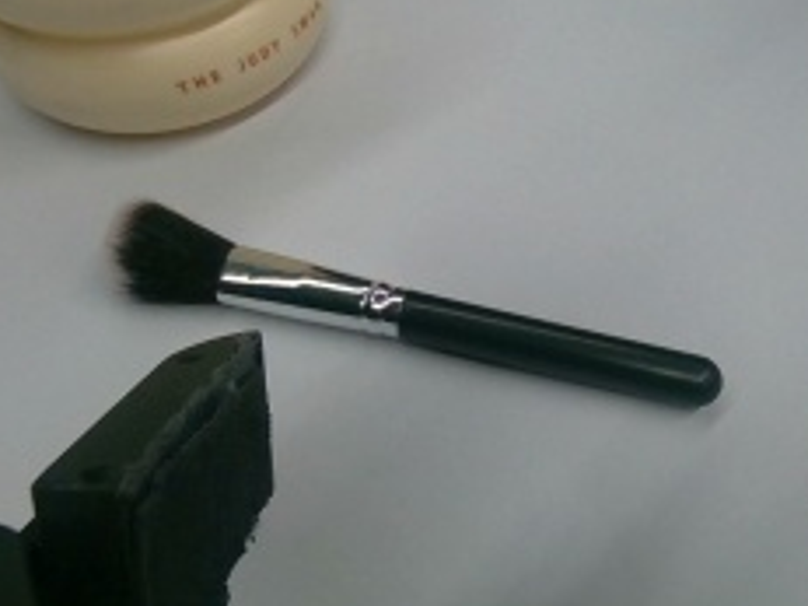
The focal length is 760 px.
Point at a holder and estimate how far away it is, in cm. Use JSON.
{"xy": [152, 15], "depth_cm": 18.8}
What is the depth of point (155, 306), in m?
0.188
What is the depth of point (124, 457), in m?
0.067
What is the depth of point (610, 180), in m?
0.213
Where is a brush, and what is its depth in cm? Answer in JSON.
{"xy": [442, 320], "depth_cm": 17.6}
